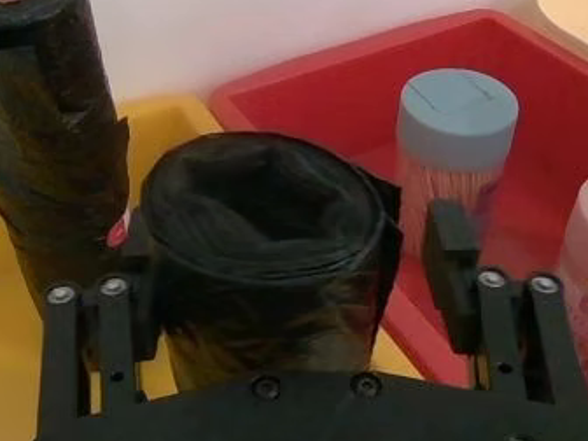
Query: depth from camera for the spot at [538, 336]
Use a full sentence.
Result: The distance between the lens and the spot at [538, 336] is 6in.
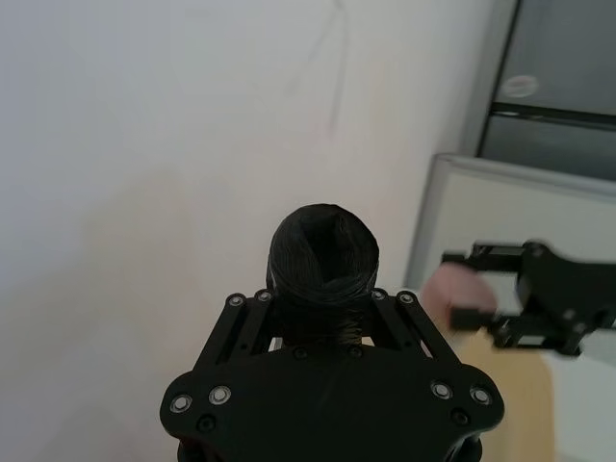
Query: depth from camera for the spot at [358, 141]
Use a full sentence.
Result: The distance between the lens and the spot at [358, 141] is 17in.
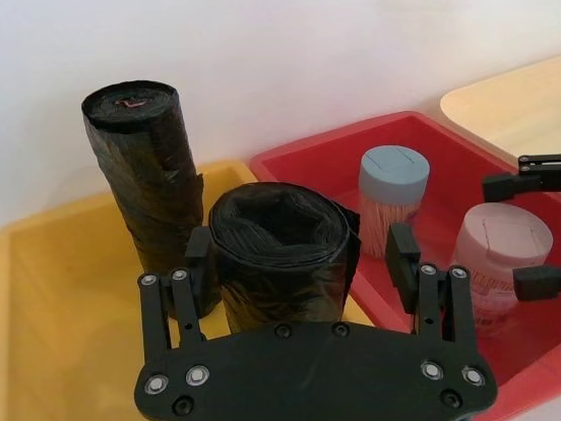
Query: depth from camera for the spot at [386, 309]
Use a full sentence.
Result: The distance between the lens and the spot at [386, 309] is 9in.
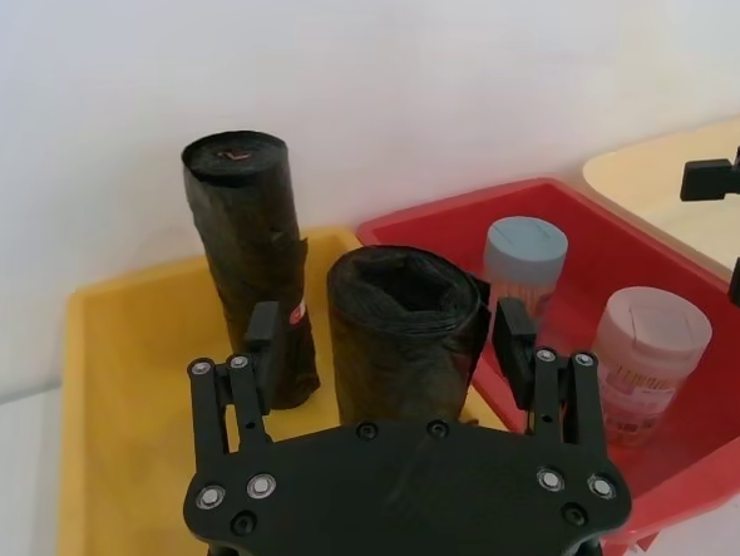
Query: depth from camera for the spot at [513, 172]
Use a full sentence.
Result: The distance between the lens and the spot at [513, 172] is 16in.
